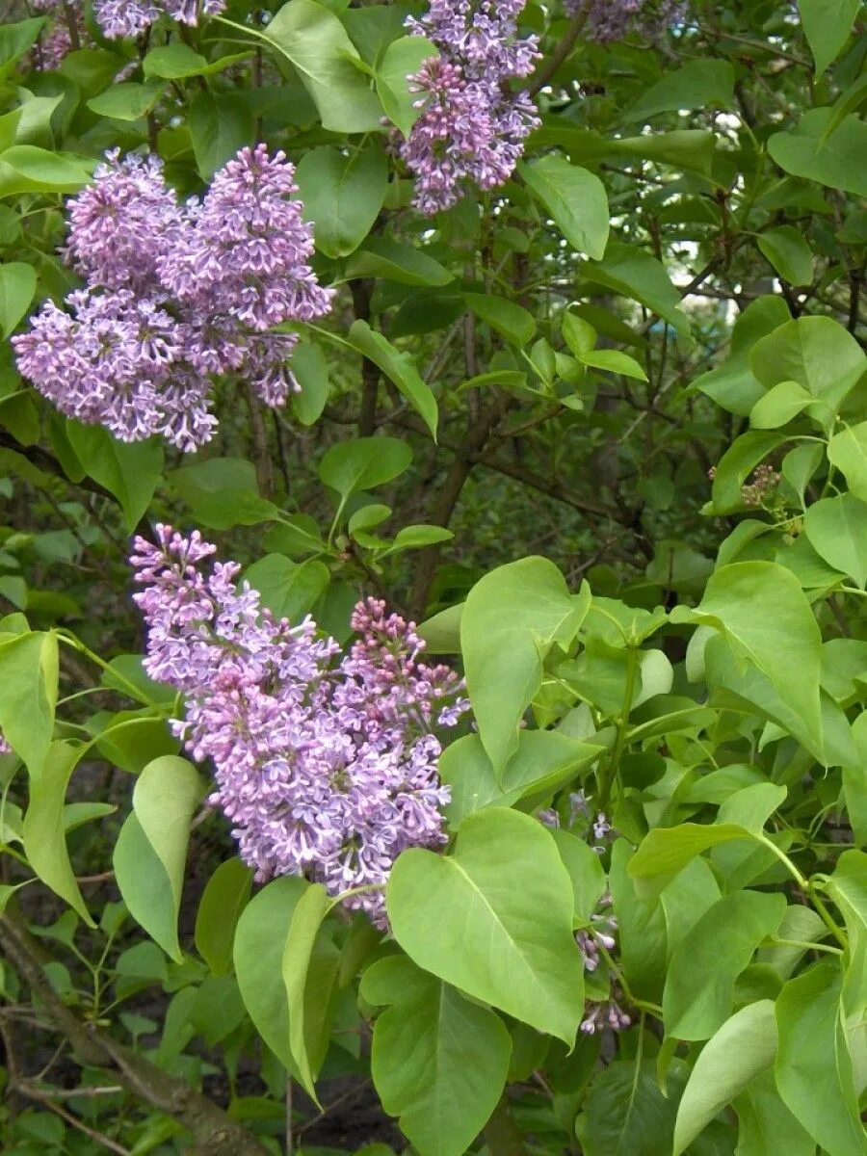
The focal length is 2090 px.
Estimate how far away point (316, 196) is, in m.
1.042
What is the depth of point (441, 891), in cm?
75.8
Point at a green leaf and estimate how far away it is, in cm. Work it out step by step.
Position in the image: (495, 919)
Endpoints: (421, 850), (576, 1030)
Size in pixels = √((576 - 421)² + (1030 - 850)²) = 238 px
True size ≈ 8.5 cm
Depth = focal length × true size / size in pixels = 2090 × 8.5 / 238 = 74.6 cm
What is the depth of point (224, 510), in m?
1.097
